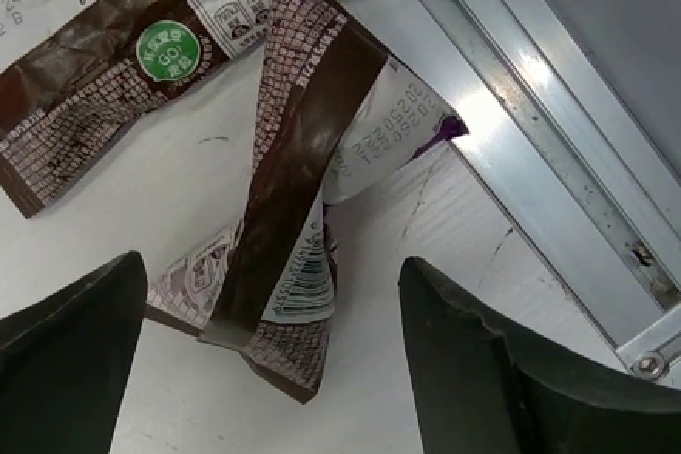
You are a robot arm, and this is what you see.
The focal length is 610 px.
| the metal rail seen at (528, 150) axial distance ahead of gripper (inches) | 2.0 |
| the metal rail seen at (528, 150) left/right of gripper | right |
